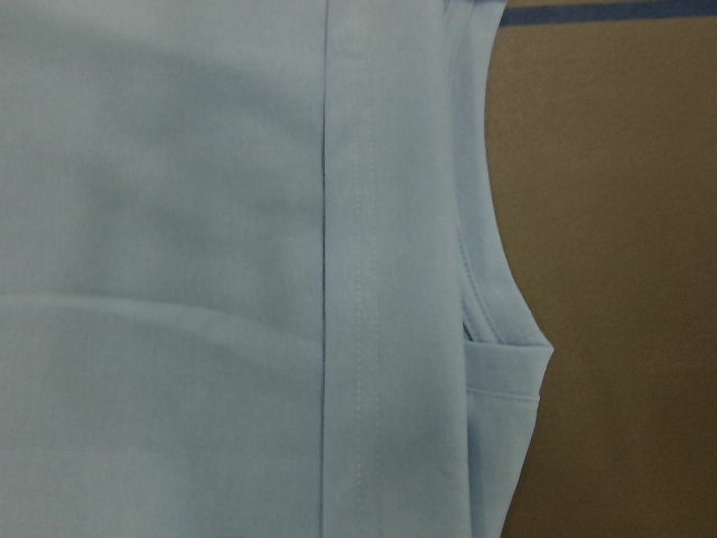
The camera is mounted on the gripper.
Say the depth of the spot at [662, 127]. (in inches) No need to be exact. Roughly 9 inches.
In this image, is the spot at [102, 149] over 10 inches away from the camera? No.
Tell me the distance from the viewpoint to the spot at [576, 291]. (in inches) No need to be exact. Roughly 8 inches.
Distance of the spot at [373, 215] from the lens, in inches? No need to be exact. Roughly 8 inches.
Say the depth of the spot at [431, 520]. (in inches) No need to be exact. Roughly 7 inches.
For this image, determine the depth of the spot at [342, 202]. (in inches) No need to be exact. Roughly 8 inches.
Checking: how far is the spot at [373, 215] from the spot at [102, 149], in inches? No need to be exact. Roughly 5 inches.
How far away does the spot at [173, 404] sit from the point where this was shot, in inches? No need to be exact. Roughly 7 inches.
